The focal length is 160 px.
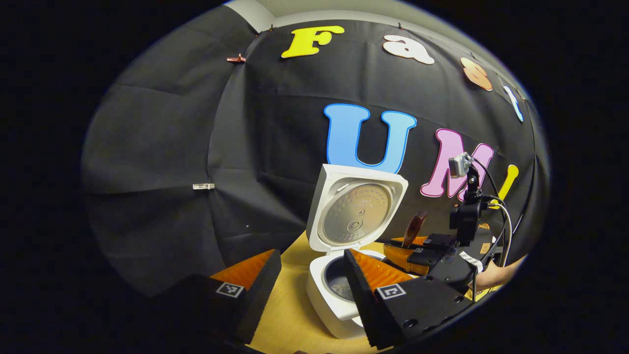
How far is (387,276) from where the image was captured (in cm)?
8.3

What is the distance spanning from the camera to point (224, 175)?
0.615m

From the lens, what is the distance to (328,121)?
0.535 m

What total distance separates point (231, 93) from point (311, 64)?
0.386 metres

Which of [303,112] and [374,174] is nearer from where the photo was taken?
[374,174]

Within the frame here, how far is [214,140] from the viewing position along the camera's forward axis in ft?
1.841

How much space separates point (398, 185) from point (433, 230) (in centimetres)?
46.6

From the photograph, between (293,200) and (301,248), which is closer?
(301,248)

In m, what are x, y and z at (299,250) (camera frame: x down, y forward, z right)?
(0.311, 0.576, -0.061)

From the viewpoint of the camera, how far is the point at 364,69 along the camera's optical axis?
429 mm

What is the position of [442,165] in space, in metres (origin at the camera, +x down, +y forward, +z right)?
(-0.072, 0.448, 0.483)

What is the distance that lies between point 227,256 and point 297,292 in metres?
0.472

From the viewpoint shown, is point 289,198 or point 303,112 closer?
point 303,112

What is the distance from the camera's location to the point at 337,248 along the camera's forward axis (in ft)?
1.240

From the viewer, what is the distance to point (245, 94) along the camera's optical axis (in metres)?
0.579

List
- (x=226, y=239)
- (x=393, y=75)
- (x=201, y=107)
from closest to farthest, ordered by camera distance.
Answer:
1. (x=393, y=75)
2. (x=201, y=107)
3. (x=226, y=239)

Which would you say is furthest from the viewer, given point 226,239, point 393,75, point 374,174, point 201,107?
point 226,239

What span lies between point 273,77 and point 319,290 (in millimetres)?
839

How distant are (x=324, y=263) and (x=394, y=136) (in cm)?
50.4

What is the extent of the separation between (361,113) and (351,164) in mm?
216

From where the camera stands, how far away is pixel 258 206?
0.705 meters

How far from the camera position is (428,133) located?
436 mm

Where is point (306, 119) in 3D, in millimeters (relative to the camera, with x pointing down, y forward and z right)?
(-272, 555, -27)
